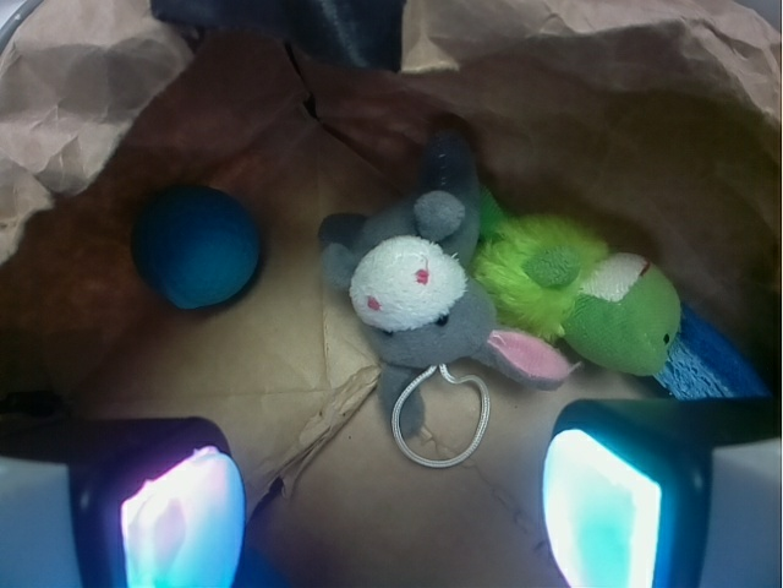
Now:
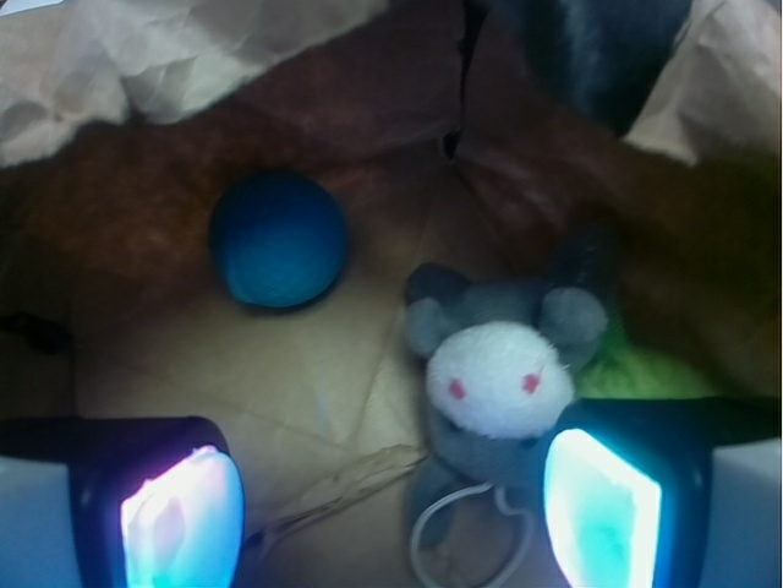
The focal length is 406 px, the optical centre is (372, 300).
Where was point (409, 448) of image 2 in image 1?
[370, 368]
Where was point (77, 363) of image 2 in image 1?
[75, 416]
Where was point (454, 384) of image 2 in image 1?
[369, 300]
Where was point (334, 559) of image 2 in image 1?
[346, 476]
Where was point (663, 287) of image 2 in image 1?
[519, 162]
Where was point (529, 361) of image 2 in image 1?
[415, 261]
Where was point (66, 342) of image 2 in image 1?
[58, 403]
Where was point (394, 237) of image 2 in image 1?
[295, 204]
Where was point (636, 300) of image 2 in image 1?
[504, 181]
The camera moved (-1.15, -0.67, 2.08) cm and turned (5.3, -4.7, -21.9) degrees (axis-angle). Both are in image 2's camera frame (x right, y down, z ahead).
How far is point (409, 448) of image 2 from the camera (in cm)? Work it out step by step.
Same point in image 1: (370, 368)
Lens distortion: small
Without the rotation = (370, 368) rotated by (-5.3, 4.7, 21.9) degrees = (370, 407)
Parallax in y = 407 - 448 = -41 px
Pixels from centre = 407 - 300 = 107 px
Depth = (focal length * move down - pixels from centre * move ahead) / parallax = (406 * (-0.67) - 107 * 2.08) / (-41) = (-272.02 - 222.56) / (-41) = -494.58 / (-41) = 12.1 cm
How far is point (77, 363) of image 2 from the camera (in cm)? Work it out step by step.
Same point in image 1: (75, 416)
Lens distortion: too large to triangulate
Depth ≈ 13.4 cm
